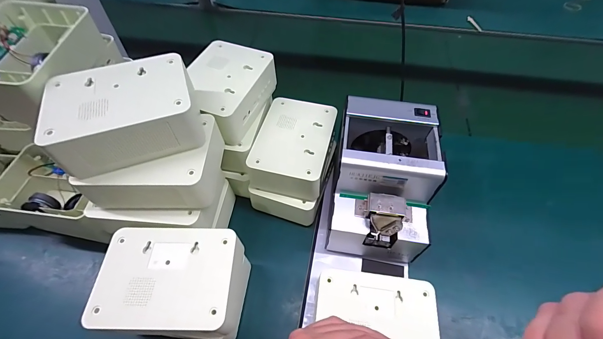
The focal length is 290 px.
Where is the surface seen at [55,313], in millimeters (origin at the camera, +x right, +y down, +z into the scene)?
(-327, 192, 386)

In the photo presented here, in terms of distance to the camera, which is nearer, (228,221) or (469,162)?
(228,221)

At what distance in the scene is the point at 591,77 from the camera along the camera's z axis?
2.377 feet

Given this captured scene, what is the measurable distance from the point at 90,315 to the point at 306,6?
87.9 cm

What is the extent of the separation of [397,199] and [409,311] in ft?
0.426

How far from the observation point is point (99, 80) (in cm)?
30.5

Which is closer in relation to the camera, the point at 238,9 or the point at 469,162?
the point at 469,162

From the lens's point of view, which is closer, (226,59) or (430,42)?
(226,59)

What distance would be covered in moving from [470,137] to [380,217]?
1.108 ft

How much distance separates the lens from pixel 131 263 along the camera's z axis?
0.312 m

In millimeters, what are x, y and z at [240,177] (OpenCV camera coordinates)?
(-93, 11, 439)

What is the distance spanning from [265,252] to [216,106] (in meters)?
0.217

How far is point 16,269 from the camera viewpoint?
16.18 inches

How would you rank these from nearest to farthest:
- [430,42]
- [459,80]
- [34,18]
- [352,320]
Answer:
[352,320], [34,18], [459,80], [430,42]

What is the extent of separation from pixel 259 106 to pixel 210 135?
0.361 ft

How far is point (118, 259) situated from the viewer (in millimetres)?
316

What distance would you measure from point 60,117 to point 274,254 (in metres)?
0.298

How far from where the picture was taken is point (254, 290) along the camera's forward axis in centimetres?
39.5

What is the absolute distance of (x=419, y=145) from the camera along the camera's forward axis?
41.5 centimetres

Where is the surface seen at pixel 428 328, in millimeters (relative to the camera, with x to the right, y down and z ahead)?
(143, 179, 326)

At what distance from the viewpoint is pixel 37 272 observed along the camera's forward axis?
0.412 metres

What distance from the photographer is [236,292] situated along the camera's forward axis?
1.031ft

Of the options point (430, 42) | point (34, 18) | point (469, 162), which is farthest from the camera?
point (430, 42)
